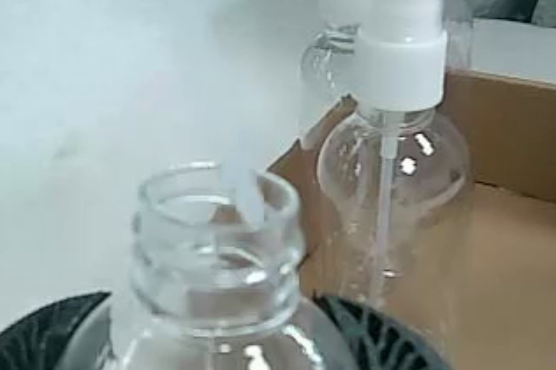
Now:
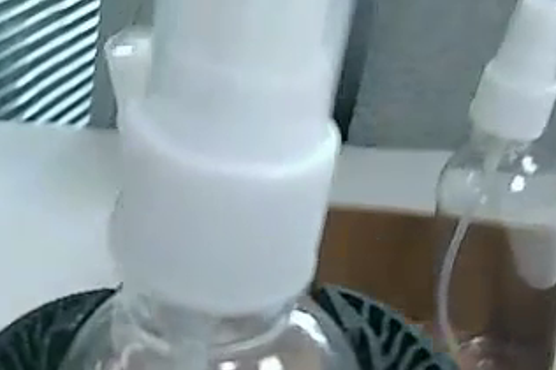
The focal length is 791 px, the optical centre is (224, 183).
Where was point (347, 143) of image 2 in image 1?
[529, 22]
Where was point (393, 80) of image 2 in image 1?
out of view
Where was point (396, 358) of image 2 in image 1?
on the gripper
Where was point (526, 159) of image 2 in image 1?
out of view
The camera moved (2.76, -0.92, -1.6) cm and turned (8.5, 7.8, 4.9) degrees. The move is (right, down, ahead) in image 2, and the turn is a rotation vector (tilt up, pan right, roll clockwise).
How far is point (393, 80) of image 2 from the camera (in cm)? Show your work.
Match in image 1: out of view, so can't triangulate
Depth by eye: about 46.1 cm
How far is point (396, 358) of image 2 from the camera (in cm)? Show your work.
Match in image 1: it moves with the camera, so can't triangulate
Depth by eye: about 10.7 cm
